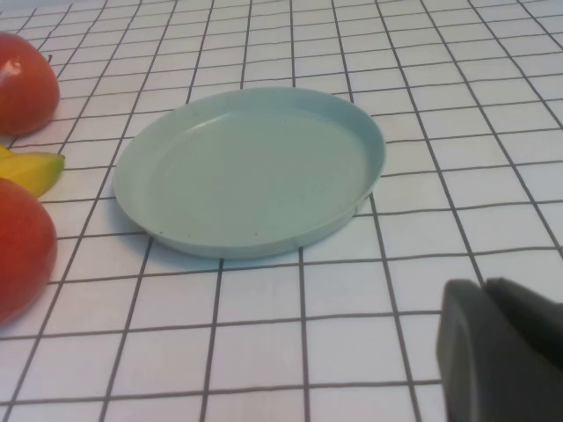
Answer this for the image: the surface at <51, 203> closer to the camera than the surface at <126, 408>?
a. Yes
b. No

b.

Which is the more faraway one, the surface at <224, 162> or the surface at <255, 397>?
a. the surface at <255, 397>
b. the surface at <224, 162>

b.

